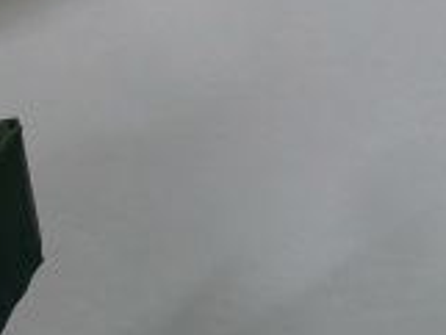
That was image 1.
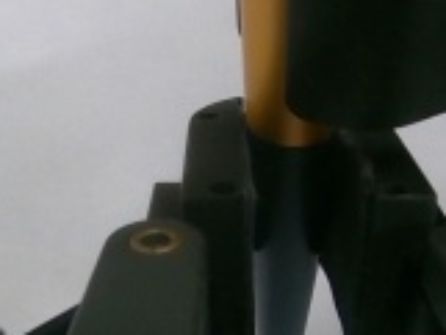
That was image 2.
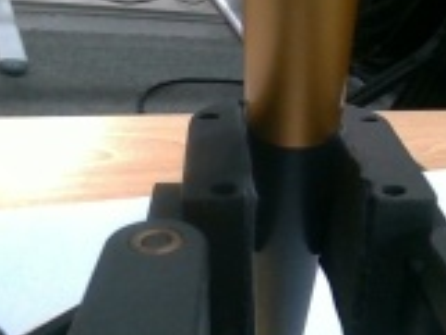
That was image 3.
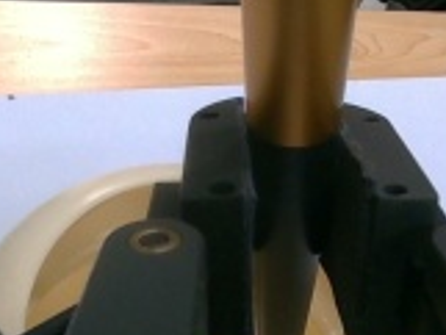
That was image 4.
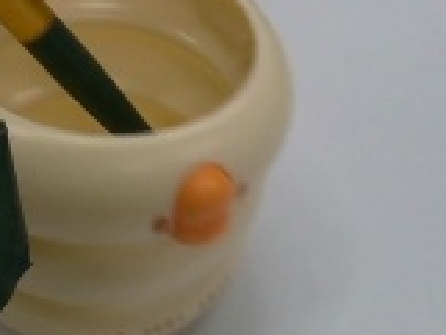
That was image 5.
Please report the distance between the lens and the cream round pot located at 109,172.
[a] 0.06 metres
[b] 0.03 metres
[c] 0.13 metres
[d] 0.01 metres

[c]

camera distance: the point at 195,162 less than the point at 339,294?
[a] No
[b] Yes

[b]

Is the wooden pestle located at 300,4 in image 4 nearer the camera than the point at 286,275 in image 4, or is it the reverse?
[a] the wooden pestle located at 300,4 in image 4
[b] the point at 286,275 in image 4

[a]

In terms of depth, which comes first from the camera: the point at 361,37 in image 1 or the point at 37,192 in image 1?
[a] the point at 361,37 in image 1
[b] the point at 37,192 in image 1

[b]

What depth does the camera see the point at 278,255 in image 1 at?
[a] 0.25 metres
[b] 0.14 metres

[b]

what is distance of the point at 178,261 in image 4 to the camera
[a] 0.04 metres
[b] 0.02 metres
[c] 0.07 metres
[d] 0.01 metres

[c]

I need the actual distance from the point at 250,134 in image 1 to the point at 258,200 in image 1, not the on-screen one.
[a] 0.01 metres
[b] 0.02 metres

[b]

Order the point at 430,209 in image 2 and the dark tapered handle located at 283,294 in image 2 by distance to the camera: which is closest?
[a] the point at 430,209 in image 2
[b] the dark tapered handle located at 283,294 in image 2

[a]

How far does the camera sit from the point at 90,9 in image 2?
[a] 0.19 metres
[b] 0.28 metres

[b]

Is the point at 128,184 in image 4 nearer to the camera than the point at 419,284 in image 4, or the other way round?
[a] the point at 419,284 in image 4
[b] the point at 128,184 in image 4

[a]

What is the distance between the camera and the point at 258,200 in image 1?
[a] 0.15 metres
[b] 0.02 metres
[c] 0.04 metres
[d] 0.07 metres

[a]

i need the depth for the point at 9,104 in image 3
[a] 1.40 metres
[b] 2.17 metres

[a]

